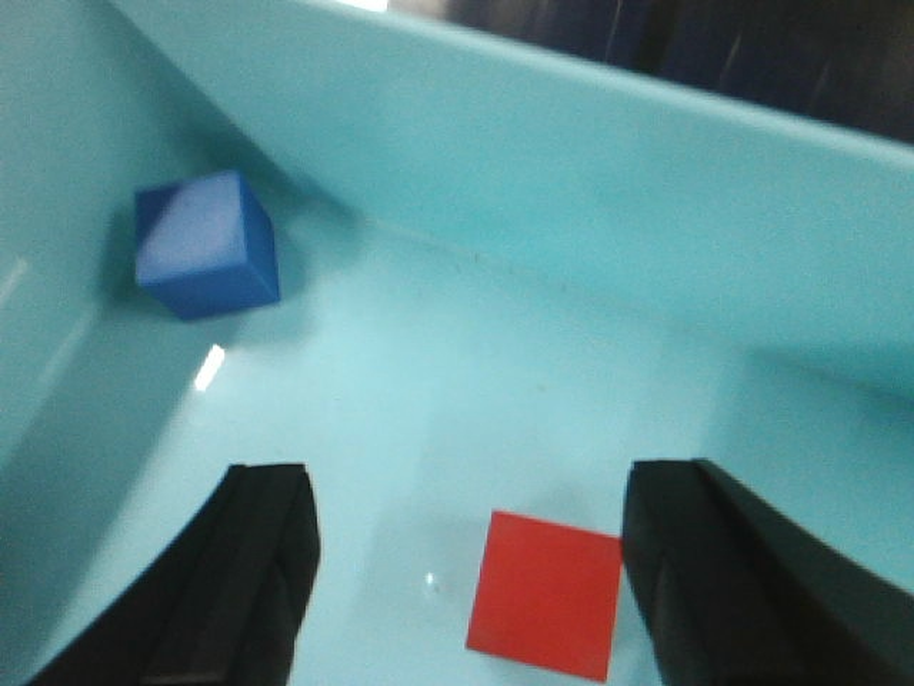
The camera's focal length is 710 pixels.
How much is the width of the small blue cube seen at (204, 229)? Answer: Somewhere near 1.8 in.
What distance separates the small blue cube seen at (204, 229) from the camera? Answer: Close to 9.0 in.
